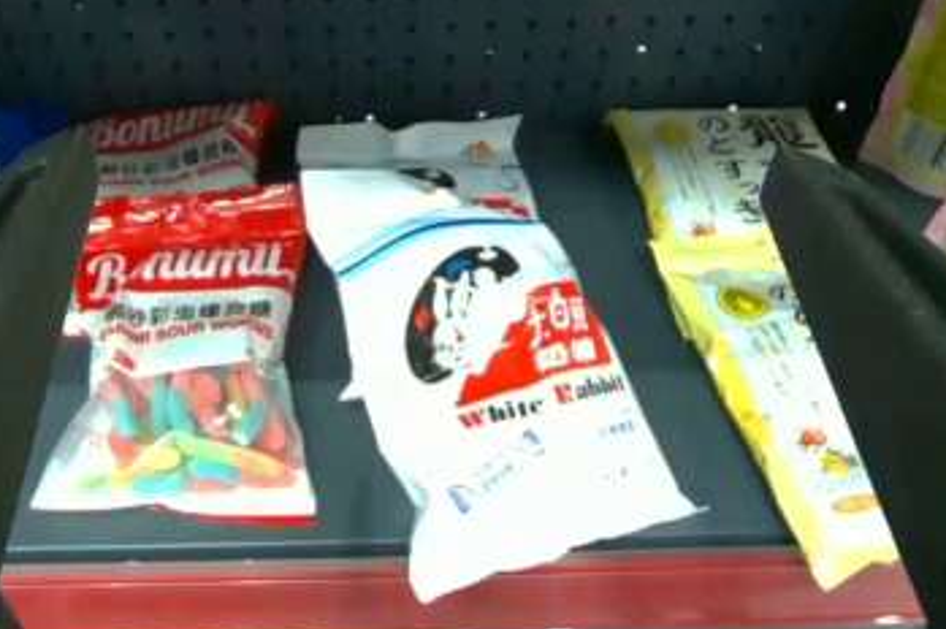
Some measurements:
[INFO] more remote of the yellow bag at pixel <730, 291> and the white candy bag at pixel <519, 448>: the yellow bag
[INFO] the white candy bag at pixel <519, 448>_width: 5 in
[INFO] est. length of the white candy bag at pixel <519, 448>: 7 in
